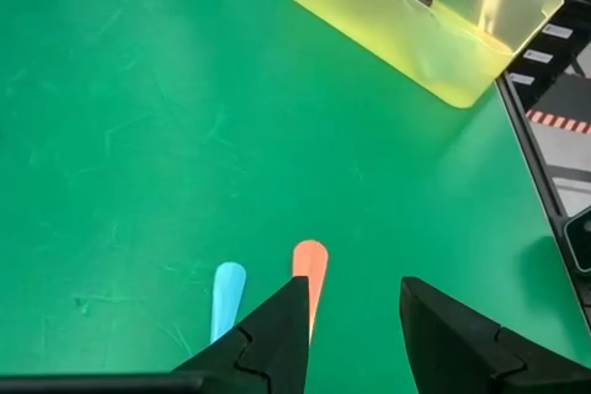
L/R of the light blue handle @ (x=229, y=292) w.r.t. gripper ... left
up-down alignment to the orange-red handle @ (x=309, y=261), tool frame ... down by 2.0 inches
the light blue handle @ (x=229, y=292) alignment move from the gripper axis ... left by 2.4 inches / down by 2.3 inches
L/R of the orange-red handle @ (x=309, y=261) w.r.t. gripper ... left
